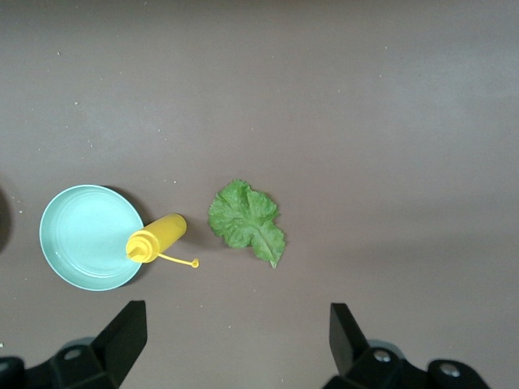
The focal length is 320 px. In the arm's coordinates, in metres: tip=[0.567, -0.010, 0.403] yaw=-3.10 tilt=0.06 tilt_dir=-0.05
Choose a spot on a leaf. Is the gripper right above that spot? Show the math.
Leaf: at (246, 221)
Where the gripper would land: (266, 205)
Gap right in the picture ~ -0.034 m
Gap up in the picture ~ -0.029 m
Picture right, in the arm's axes = (cos(yaw), sin(yaw)) = (cos(-3.10), sin(-3.10)) = (-0.999, -0.042)
Picture up, in the arm's axes = (-sin(yaw), cos(yaw)) = (0.042, -0.999)
Move = gap right * picture right + gap up * picture up = -0.034 * (-0.999, -0.042) + (-0.029) * (0.042, -0.999) = (0.033, 0.030) m
Target = tip + move = (0.567, -0.010) + (0.033, 0.030) = (0.600, 0.020) m
Distance to move = sqrt(0.033**2 + 0.030**2) = 0.045 m
Lined up (within 0.02 m)? 0.045 >= 0.02, so no
